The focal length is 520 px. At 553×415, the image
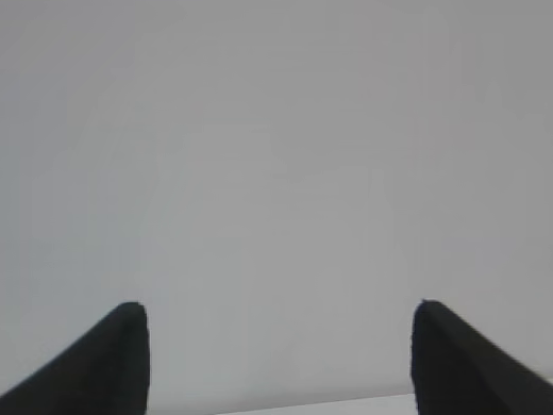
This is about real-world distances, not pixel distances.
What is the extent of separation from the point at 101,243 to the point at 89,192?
0.171ft

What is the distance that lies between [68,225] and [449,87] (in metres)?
0.386

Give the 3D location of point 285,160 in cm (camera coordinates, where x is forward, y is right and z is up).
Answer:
(50.7, 0.9, 4.6)

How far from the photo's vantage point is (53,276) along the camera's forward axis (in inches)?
19.65

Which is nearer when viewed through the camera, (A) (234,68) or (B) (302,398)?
(A) (234,68)

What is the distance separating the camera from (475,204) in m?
0.568

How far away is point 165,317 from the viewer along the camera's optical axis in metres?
0.544

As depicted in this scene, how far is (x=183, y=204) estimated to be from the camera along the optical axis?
0.502 metres

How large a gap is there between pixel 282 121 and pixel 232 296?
192mm

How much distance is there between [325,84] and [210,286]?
0.769 ft

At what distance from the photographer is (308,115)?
19.52 inches

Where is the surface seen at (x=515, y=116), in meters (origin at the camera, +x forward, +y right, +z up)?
(0.538, 0.243, 0.093)

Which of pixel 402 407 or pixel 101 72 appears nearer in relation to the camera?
pixel 101 72

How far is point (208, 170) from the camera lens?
0.496m

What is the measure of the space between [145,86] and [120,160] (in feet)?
0.230

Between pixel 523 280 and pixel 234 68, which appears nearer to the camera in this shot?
pixel 234 68

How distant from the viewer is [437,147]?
53.4 centimetres

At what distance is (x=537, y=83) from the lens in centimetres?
53.0

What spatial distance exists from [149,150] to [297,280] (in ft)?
0.682

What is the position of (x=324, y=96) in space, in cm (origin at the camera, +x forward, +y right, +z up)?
(49.2, 4.6, 10.5)

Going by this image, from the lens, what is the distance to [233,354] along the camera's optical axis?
0.582m
